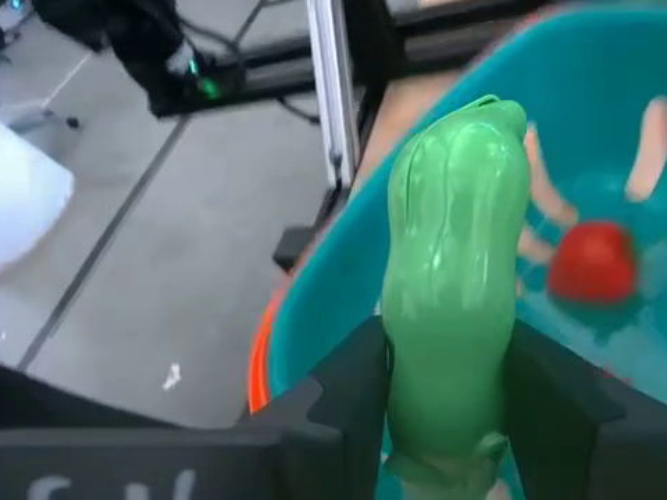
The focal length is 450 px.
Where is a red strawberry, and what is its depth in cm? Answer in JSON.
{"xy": [594, 265], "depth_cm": 20.0}
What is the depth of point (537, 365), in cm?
7.8
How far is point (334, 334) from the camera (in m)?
0.202
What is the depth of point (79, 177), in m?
2.155
